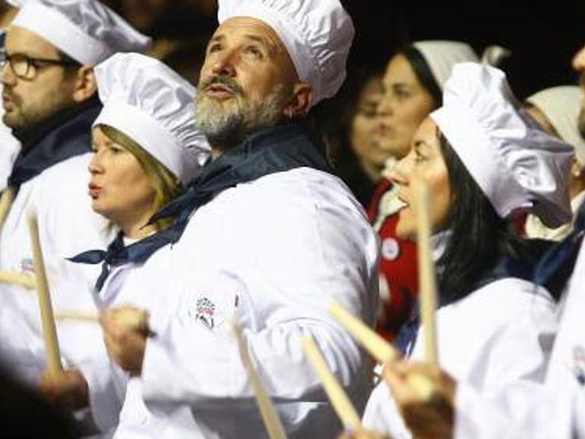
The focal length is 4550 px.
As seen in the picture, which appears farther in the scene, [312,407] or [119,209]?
[119,209]

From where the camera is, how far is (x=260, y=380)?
898cm

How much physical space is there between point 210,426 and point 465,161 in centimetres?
78

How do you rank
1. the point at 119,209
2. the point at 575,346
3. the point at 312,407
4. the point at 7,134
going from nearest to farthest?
the point at 575,346
the point at 312,407
the point at 119,209
the point at 7,134

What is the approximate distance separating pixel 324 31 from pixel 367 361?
1.30m

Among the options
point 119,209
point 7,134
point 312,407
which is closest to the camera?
point 312,407

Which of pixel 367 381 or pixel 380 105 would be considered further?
pixel 380 105

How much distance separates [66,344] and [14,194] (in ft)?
5.93

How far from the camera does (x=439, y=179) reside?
9.67m

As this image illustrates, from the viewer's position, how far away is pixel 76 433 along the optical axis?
16.4 ft

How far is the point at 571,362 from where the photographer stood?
7.55 m

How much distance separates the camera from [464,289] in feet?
30.1

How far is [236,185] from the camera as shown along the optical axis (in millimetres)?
10109

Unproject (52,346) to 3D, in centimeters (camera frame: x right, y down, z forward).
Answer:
(-49, 26, 919)

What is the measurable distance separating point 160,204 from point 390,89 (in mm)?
2560

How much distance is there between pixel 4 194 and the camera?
10058mm

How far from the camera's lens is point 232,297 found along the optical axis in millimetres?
9664

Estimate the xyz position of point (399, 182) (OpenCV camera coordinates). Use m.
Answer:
(0.23, -0.08, 9.95)

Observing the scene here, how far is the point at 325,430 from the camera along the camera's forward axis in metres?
9.64

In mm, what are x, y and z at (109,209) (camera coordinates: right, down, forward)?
(-453, -24, 11286)

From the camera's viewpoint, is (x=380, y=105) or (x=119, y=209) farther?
(x=380, y=105)

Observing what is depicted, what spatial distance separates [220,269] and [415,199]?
5.07 feet

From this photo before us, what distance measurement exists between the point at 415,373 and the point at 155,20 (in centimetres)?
991
